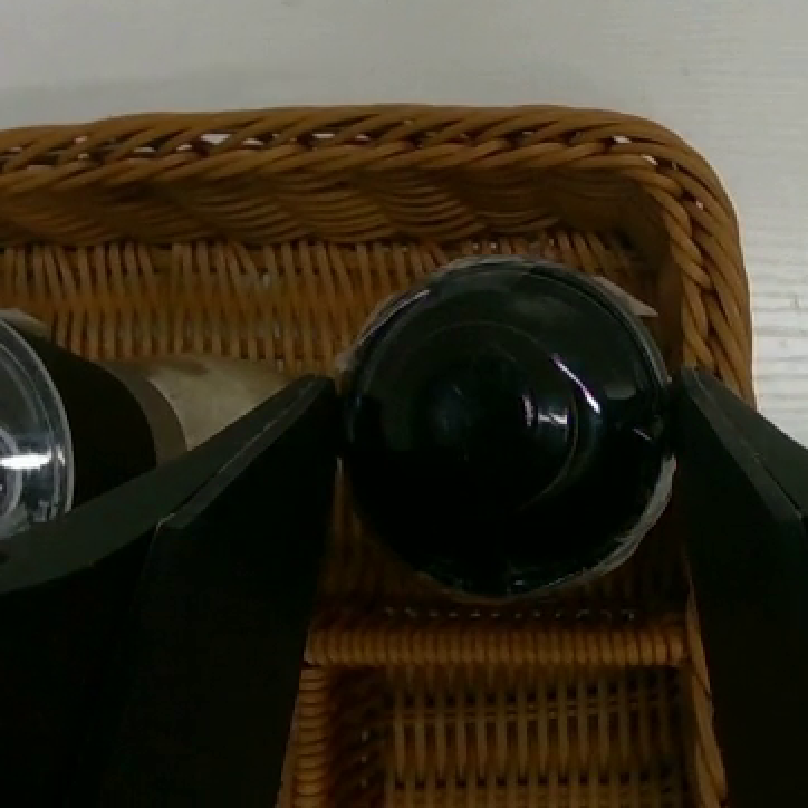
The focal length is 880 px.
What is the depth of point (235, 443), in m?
0.109
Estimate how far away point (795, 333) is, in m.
0.263
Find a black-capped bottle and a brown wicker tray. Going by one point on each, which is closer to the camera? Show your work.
Black-capped bottle: at (507, 409), depth ≈ 12.9 cm
Brown wicker tray: at (373, 150), depth ≈ 22.2 cm
Depths: 12.9 < 22.2
Answer: black-capped bottle
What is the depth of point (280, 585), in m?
0.113
